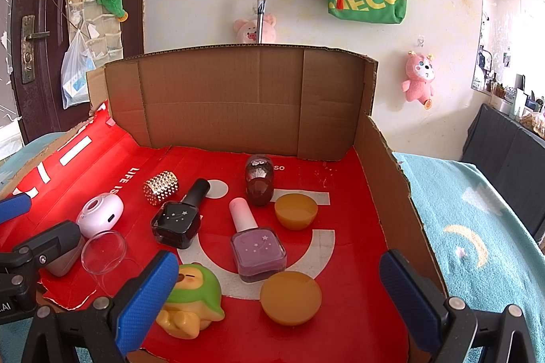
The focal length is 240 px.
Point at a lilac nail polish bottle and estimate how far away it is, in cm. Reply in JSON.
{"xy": [258, 251], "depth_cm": 16.1}
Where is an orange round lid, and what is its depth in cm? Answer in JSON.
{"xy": [289, 296], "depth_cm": 13.5}
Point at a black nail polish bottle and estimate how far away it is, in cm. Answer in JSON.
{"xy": [176, 222], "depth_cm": 17.6}
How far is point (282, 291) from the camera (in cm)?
13.7
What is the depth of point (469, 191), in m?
0.274
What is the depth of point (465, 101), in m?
0.917
